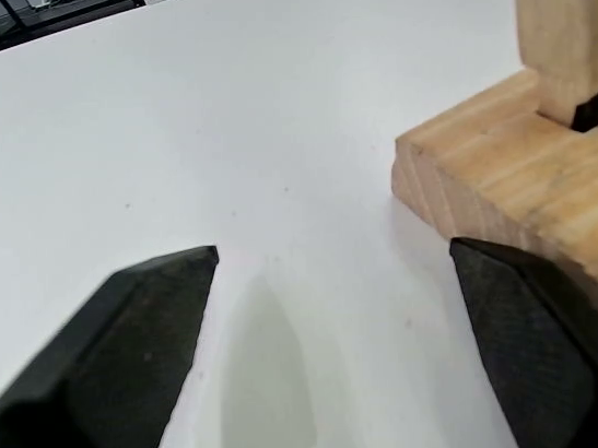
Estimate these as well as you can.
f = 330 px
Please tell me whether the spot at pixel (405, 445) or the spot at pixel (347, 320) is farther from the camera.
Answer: The spot at pixel (347, 320).
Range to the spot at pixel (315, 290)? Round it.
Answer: 4 inches.
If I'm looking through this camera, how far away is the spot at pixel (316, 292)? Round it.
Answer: 4 inches.
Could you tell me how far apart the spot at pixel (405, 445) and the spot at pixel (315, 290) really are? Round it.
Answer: 2 inches.
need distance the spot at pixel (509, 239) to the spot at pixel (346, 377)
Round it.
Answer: 2 inches.
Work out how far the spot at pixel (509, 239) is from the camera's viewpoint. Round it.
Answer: 3 inches.
